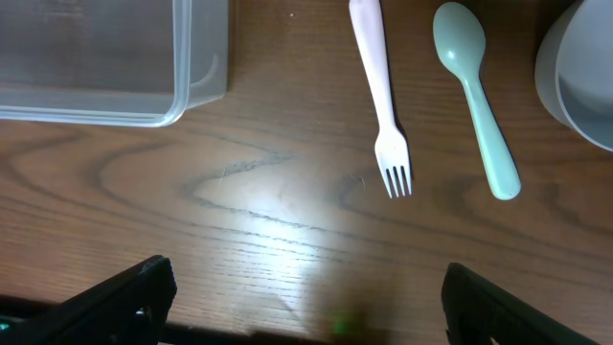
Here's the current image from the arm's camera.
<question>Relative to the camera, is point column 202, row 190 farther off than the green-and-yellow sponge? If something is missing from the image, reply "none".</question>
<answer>none</answer>
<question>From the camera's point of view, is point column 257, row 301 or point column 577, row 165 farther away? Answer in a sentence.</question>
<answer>I'd go with point column 257, row 301.</answer>
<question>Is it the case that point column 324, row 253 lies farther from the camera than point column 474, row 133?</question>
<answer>Yes</answer>
